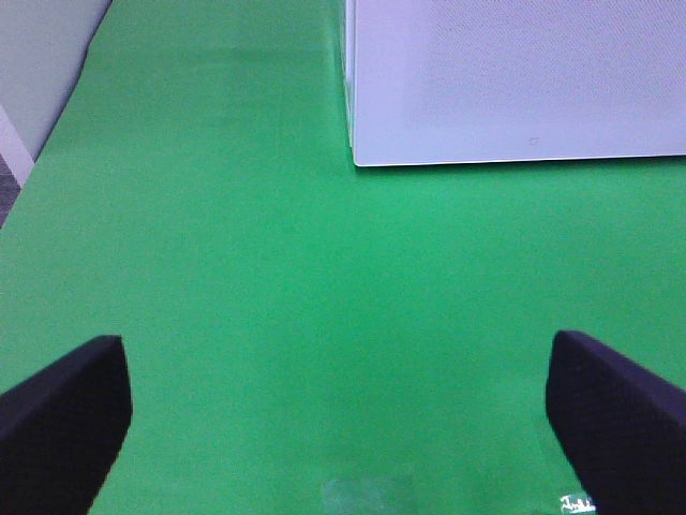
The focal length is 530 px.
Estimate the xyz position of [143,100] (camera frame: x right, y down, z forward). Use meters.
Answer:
(-0.239, -0.161, 0.643)

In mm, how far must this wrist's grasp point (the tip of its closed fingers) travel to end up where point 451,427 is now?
266

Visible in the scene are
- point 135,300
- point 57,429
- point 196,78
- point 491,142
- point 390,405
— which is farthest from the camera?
point 196,78

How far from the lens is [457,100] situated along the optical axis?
1.567 feet

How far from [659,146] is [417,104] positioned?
25.1cm

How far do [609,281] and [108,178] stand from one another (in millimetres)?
479

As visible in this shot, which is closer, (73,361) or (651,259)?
(73,361)

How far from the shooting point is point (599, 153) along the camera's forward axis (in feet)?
1.738

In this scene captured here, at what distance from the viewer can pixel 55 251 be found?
0.476 meters

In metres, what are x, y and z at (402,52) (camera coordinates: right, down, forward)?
(0.051, -0.151, 0.441)

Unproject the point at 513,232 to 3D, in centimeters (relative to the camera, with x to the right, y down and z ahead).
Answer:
(15.5, -0.2, 47.5)

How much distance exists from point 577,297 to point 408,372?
6.03 inches

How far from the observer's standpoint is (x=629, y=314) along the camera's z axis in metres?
0.412

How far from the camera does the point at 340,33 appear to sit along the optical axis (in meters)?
0.651

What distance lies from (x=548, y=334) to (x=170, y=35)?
2.078 ft

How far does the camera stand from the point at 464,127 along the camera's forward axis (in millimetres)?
500

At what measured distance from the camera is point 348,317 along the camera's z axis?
41.8 cm

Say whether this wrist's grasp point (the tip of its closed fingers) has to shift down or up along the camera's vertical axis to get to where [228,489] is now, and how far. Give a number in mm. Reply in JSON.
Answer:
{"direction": "down", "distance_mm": 128}

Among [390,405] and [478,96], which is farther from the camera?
[478,96]

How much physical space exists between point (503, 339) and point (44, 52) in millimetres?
594

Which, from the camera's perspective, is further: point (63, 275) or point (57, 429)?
point (63, 275)

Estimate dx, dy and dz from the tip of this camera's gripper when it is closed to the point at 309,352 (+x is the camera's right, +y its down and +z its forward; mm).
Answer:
(-24, 57, 276)

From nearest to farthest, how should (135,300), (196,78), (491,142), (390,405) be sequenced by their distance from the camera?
(390,405) → (135,300) → (491,142) → (196,78)

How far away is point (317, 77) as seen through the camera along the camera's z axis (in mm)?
663

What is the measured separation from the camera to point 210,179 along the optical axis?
1.764 feet

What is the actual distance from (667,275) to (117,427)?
451 millimetres

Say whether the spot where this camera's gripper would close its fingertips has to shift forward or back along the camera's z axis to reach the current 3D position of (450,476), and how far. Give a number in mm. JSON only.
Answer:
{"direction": "forward", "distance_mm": 214}
